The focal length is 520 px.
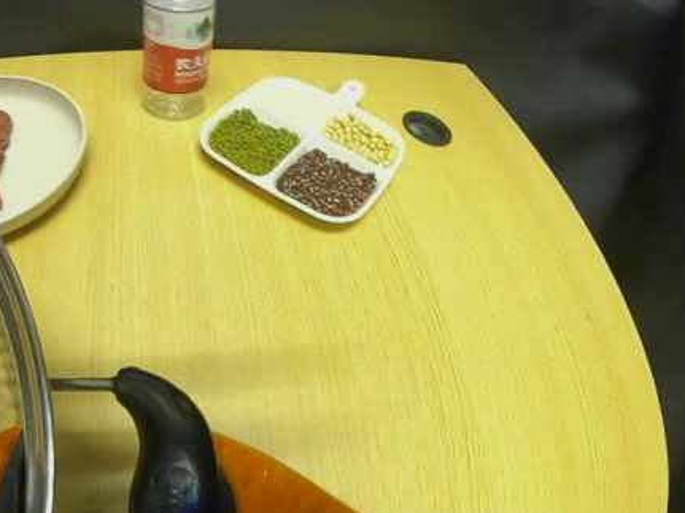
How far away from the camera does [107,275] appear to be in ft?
1.050

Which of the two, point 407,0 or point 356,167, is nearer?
point 356,167

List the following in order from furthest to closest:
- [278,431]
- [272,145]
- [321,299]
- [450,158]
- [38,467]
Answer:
[450,158] > [272,145] > [321,299] > [278,431] > [38,467]

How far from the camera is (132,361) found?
0.951 ft

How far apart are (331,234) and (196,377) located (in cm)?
16.5

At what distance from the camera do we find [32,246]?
31.3cm

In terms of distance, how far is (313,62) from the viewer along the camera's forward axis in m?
0.560

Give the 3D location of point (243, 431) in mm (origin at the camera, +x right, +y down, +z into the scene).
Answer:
(-50, 117, 285)

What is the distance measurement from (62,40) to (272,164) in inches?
11.67

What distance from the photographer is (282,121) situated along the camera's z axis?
447mm

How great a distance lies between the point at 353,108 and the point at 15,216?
334 millimetres

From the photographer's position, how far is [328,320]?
350 millimetres

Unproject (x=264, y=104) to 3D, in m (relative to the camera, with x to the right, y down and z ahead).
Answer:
(-0.065, -0.160, 0.454)

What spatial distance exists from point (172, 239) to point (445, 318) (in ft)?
0.711

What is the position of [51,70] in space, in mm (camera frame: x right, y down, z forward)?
(-289, -228, 436)

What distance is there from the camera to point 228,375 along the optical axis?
30.4 cm

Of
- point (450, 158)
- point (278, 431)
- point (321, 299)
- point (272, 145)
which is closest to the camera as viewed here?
point (278, 431)

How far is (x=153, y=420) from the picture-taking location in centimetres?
11.2

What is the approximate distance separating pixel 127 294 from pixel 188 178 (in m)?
0.130

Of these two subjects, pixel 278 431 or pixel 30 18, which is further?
pixel 30 18

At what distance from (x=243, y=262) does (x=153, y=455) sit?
26.0 cm

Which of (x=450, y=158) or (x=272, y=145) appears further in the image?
(x=450, y=158)

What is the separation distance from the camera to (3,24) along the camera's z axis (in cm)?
39.7
